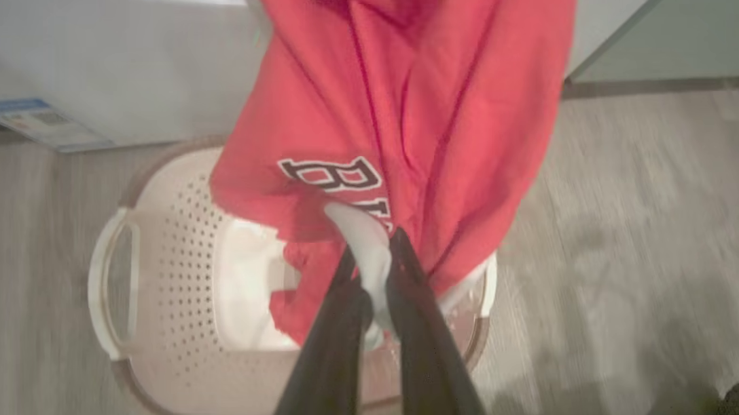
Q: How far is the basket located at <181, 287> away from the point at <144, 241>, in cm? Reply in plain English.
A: Measured in 3D, the distance from the basket located at <181, 287> to the point at <144, 241> is 6.3 cm.
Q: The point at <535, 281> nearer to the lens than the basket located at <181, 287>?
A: no
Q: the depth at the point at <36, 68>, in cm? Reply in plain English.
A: The depth at the point at <36, 68> is 27.7 cm.
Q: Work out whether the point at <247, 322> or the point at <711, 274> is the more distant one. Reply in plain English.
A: In this photo, of the point at <247, 322> and the point at <711, 274>, the more distant one is the point at <711, 274>.
